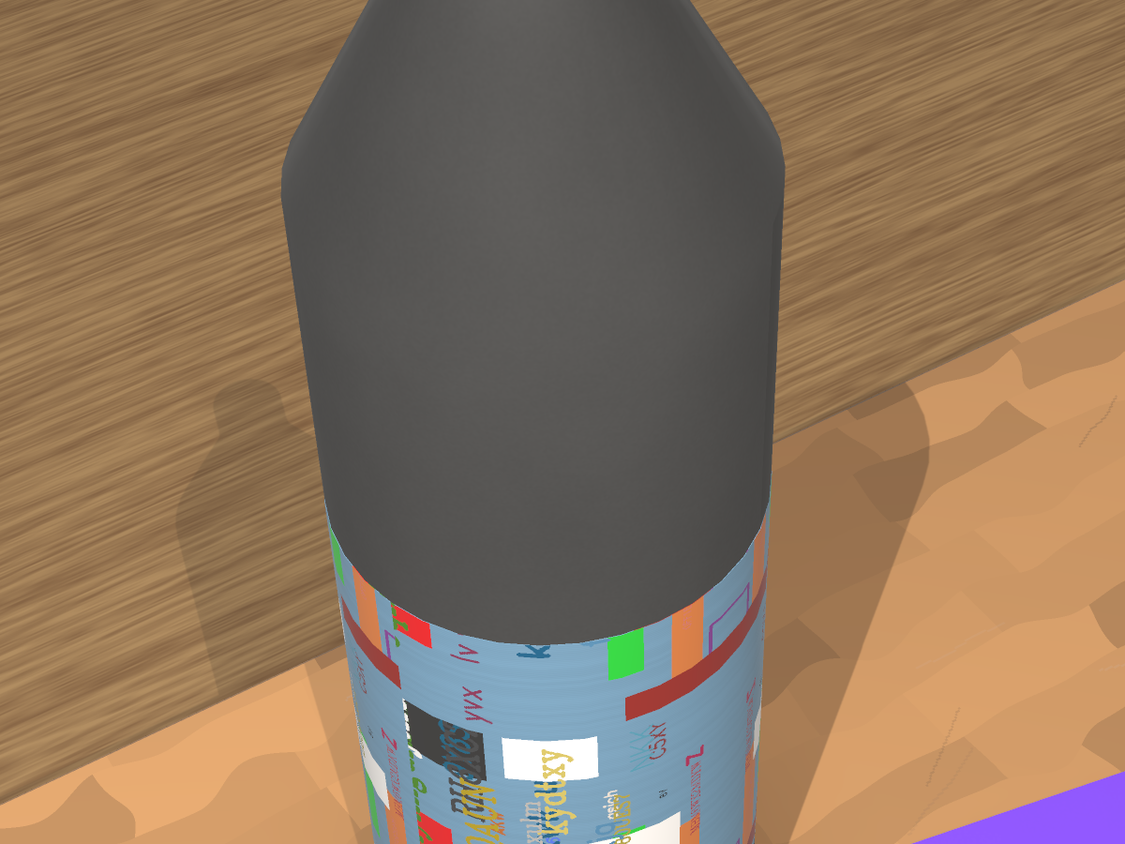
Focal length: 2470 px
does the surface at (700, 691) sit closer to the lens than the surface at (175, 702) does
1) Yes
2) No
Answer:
1)
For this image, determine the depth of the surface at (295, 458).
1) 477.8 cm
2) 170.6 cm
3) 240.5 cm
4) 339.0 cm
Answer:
2)
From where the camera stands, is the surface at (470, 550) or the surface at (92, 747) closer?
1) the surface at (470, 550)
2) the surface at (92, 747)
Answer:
1)
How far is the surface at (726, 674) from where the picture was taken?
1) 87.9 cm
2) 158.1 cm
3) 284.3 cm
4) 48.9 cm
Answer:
4)
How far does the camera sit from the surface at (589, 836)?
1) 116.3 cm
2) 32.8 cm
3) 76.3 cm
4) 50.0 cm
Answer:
4)
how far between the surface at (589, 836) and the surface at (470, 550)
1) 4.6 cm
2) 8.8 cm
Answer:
2)
